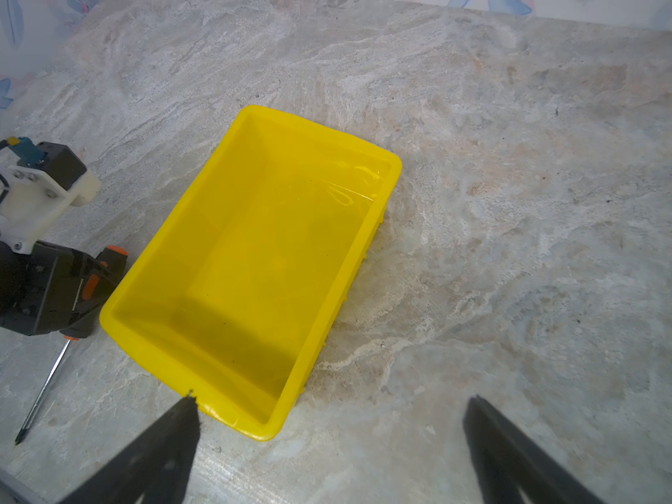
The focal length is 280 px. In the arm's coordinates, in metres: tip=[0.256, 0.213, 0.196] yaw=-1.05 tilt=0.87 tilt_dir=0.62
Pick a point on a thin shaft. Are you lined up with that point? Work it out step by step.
Thin shaft: pixel (32, 412)
Spot straight below the gripper: (354, 389)
Gap right in the image: about -0.329 m
Gap up in the image: about -0.020 m
Image right, in the arm's axes = (cos(yaw), sin(yaw)) = (cos(-1.05), sin(-1.05)) = (0.498, -0.867)
Image up, in the arm's axes = (-sin(yaw), cos(yaw)) = (0.867, 0.498)
Move = gap right * image right + gap up * image up = -0.329 * (0.498, -0.867) + (-0.020) * (0.867, 0.498) = (-0.181, 0.275) m
Goal = tip + move = (0.256, 0.213) + (-0.181, 0.275) = (0.075, 0.488) m
Distance to move = sqrt((-0.181)^2 + 0.275^2) = 0.329 m
Lined up (within 0.02 m)? 0.329 >= 0.02, so no
